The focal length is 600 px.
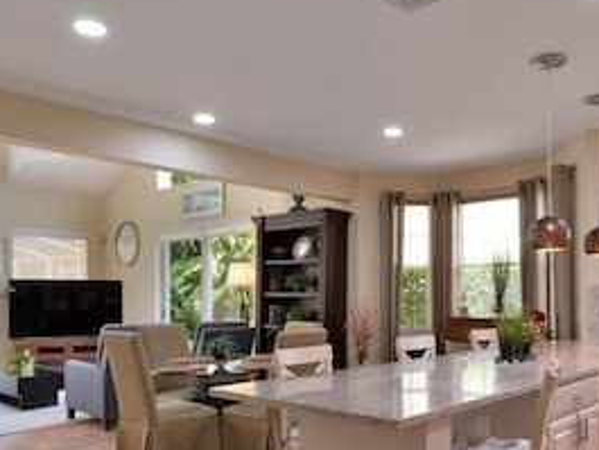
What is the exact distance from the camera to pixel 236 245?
28.9 feet

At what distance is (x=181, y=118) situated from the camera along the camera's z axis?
16.8 feet

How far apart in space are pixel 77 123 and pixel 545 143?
12.8 ft

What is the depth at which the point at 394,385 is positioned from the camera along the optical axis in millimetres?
2455

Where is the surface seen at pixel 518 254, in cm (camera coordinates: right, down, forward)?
(225, 31, 585)

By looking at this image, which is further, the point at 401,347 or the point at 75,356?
the point at 75,356

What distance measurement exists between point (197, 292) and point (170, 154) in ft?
14.6

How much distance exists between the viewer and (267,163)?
240 inches

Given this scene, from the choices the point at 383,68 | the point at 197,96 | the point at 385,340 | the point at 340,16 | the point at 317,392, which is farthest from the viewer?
the point at 385,340

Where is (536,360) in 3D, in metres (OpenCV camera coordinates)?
(1.38, 0.79, 3.25)

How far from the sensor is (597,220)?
4720 mm

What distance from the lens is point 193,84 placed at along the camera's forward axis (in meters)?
4.32

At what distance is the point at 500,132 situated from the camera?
200 inches

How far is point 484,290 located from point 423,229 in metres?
1.02

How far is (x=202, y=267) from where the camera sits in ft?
30.8

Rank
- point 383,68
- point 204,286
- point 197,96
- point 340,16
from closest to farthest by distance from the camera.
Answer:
point 340,16, point 383,68, point 197,96, point 204,286

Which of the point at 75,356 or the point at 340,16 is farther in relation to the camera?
the point at 75,356

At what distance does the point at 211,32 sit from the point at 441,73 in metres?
1.43

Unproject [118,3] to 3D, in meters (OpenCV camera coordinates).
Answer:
(-0.84, -1.04, 3.21)

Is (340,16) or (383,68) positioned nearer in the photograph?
(340,16)

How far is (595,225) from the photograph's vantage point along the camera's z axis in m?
4.72

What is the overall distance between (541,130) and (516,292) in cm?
170

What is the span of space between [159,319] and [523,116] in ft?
23.3
